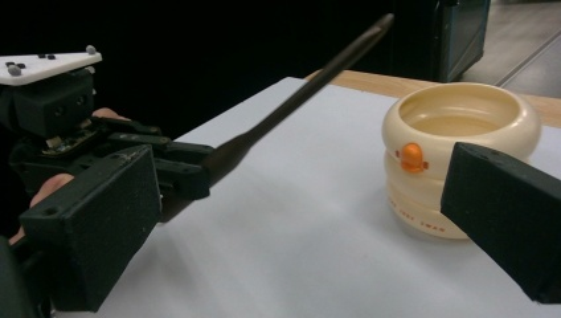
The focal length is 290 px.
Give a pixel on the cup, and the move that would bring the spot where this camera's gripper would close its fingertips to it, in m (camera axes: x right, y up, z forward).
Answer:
(429, 183), offset (0.100, -0.012, 0.097)

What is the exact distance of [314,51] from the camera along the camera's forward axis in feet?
4.810

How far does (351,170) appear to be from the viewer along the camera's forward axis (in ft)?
1.106

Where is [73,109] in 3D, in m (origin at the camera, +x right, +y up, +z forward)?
(-0.146, 0.035, 0.202)

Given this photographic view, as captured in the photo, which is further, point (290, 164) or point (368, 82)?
point (368, 82)

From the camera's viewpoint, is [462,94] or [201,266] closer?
[462,94]

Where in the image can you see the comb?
(298,93)

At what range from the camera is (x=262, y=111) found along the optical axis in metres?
0.521

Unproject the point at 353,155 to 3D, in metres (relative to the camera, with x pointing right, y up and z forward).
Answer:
(0.091, 0.004, 0.356)

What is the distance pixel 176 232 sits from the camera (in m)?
0.329

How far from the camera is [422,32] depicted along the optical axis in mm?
1335

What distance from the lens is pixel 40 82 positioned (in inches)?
7.38

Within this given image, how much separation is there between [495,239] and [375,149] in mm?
293

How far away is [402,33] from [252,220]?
1330mm

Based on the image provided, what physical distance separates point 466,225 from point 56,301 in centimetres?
10.3

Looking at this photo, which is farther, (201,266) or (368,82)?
(368,82)

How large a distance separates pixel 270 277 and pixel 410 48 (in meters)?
1.425

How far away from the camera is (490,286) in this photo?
0.202 meters

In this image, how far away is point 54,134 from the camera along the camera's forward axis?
0.639ft
